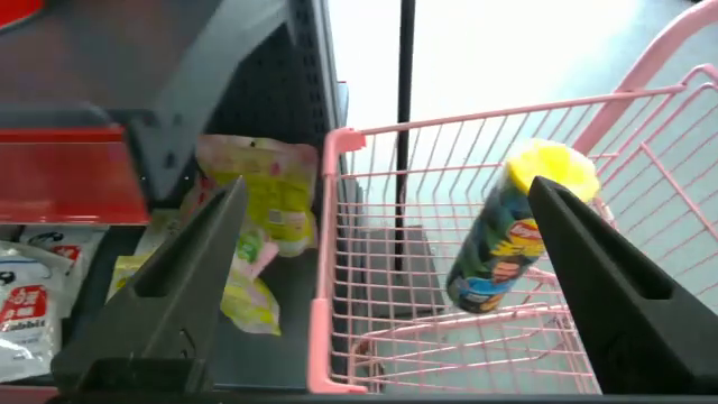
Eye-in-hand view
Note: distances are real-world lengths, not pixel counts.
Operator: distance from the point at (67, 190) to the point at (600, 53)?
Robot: distance from the point at (67, 190) to the point at (600, 53) is roughly 270.6 centimeters
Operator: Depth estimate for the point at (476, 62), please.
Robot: Along the camera's viewing axis, the point at (476, 62) is 212.8 centimeters out.
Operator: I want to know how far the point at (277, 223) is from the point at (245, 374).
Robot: Measured point to point, the point at (277, 223) and the point at (245, 374) are 19.8 centimeters apart.
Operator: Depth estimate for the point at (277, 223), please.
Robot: The depth of the point at (277, 223) is 52.3 centimeters.
